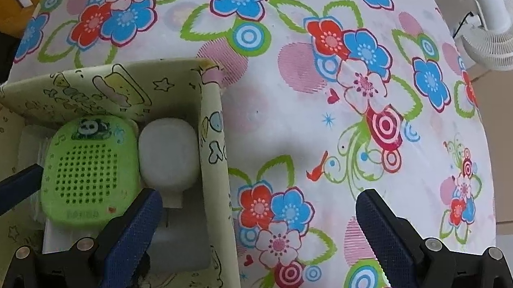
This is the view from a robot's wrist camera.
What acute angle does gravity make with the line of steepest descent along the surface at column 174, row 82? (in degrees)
7°
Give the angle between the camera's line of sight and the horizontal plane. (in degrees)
75°
